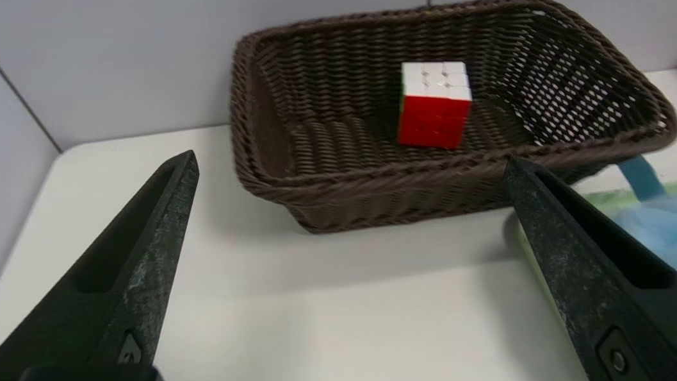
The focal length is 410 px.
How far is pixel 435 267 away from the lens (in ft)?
1.07

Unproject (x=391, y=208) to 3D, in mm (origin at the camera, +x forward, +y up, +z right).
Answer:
(315, -13, 39)

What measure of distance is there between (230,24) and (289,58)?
0.203 ft

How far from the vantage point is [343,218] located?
1.049 feet

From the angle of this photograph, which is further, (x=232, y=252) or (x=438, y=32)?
(x=438, y=32)

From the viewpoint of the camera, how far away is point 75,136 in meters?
0.43

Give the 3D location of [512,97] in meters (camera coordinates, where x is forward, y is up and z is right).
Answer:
(0.427, 0.095, 0.177)

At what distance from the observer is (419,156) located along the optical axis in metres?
0.39

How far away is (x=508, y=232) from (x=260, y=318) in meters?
0.21

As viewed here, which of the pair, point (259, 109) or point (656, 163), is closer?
point (259, 109)

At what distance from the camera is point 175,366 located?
0.28 metres

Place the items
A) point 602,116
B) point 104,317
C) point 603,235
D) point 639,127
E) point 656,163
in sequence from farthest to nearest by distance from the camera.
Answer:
point 656,163
point 602,116
point 639,127
point 603,235
point 104,317

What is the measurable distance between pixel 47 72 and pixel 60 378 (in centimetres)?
42.4

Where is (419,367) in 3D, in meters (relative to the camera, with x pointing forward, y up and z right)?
(0.279, -0.116, 0.053)

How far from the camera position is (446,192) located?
0.998 ft

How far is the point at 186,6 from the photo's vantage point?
350mm

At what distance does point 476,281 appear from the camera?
31.6 centimetres

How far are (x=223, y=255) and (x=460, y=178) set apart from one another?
0.20 meters

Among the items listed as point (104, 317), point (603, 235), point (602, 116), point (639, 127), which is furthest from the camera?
point (602, 116)

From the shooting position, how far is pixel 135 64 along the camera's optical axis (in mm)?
383

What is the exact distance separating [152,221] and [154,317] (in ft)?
0.07

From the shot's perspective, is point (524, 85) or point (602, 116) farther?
point (524, 85)

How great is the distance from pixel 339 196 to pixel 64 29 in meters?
0.30
